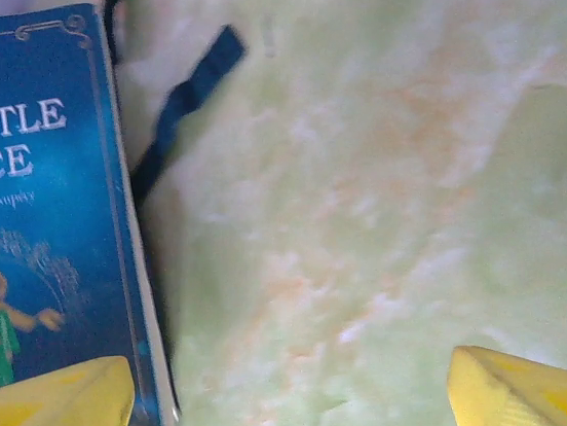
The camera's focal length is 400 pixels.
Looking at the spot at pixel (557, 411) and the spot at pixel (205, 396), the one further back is the spot at pixel (205, 396).
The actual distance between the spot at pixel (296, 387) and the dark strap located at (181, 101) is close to 7 inches.
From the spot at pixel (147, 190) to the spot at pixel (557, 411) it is 11 inches.
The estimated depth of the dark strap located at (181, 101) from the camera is 10 inches.
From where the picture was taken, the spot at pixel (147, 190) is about 11 inches away.
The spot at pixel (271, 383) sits 9 inches from the camera.
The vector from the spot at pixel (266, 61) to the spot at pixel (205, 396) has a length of 8 inches.
